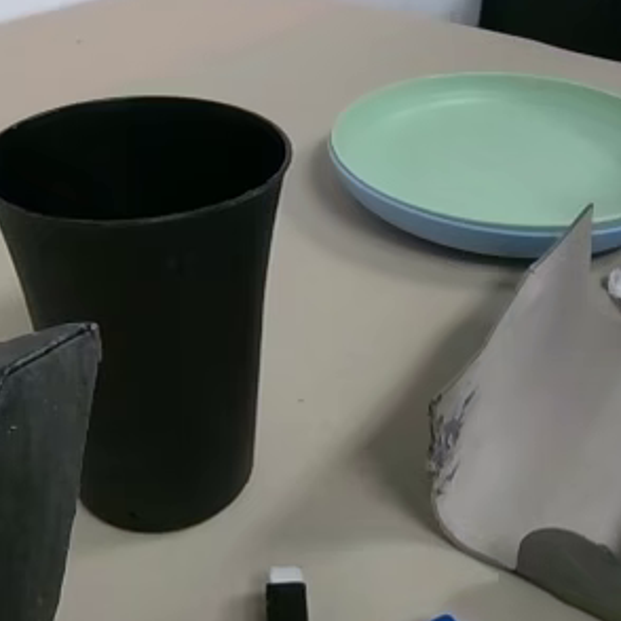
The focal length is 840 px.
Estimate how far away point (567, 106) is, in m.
0.53
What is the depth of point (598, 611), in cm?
23.3
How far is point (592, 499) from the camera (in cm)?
26.0
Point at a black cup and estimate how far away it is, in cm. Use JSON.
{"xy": [172, 231], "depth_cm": 19.5}
